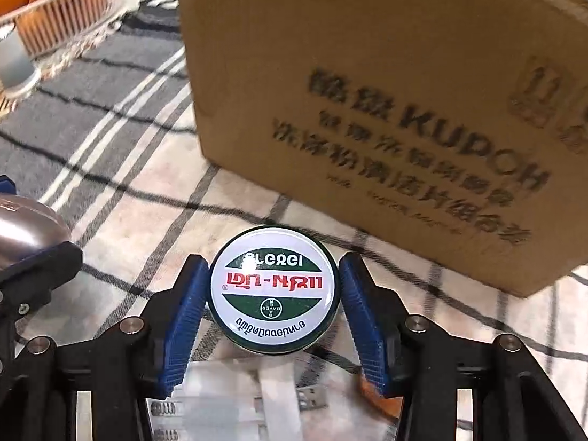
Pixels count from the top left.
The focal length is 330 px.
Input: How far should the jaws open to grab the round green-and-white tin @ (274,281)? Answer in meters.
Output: Somewhere near 0.045 m.
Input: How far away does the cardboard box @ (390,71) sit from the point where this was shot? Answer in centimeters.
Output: The depth is 10.3 cm.
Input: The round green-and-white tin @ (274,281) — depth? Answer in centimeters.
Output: I'd say 11.1 cm.
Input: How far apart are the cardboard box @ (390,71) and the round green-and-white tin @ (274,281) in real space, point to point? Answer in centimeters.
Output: I get 8.3 cm.
